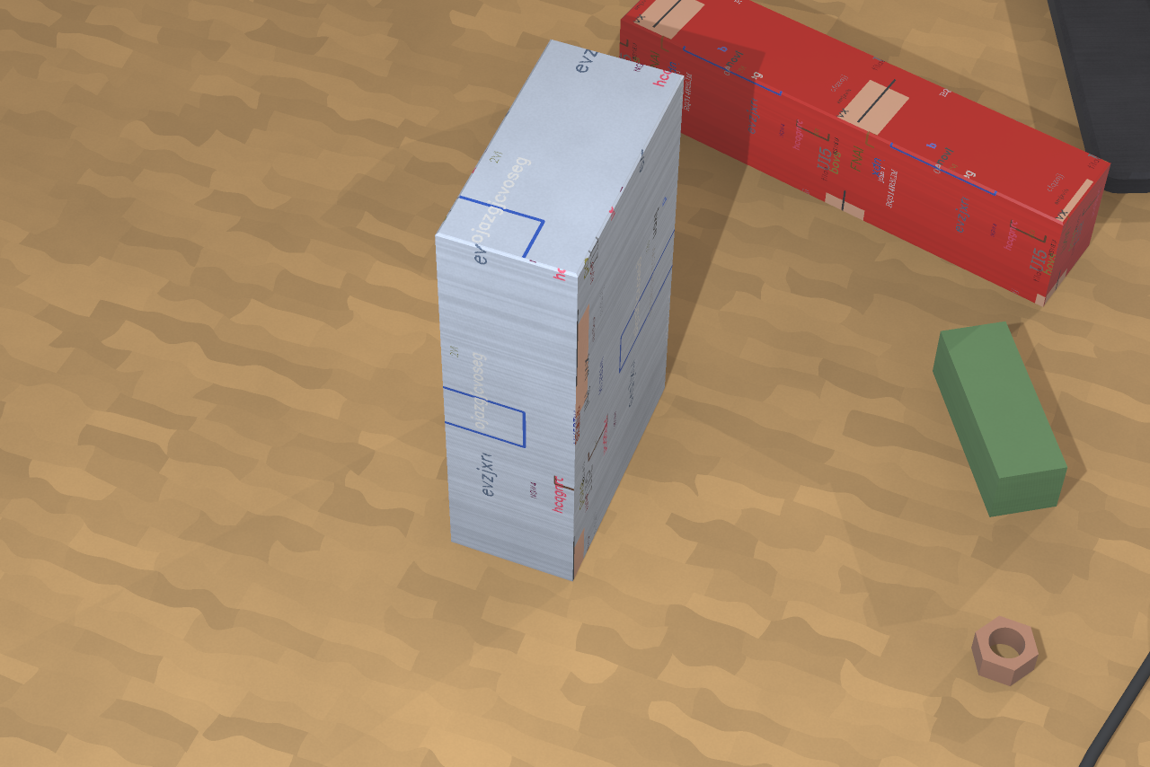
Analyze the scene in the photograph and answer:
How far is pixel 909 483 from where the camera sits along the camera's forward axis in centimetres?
84.6

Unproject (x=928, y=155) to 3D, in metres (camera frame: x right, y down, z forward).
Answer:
(0.134, -0.086, 0.886)

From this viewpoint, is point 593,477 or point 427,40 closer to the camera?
point 593,477

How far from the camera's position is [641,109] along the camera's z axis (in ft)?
2.423

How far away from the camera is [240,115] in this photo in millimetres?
963

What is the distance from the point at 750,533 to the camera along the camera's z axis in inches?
32.71

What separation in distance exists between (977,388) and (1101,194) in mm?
106

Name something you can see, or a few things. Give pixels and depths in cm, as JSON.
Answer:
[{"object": "nut", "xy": [1010, 638], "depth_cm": 79.8}, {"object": "block", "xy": [999, 419], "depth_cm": 83.5}]

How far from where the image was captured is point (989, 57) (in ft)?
3.248

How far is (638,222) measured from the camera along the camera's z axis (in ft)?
2.456

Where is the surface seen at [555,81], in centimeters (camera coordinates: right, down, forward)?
(-0.6, -9.7, 74.6)

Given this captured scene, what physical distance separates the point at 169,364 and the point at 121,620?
0.115 metres

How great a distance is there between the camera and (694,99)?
3.083ft

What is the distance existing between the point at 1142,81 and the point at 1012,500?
227 millimetres

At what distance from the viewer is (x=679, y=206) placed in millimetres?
933

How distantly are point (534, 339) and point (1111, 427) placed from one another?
255 mm

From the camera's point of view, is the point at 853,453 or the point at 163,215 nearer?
the point at 853,453

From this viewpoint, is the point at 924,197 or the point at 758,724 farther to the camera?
the point at 924,197
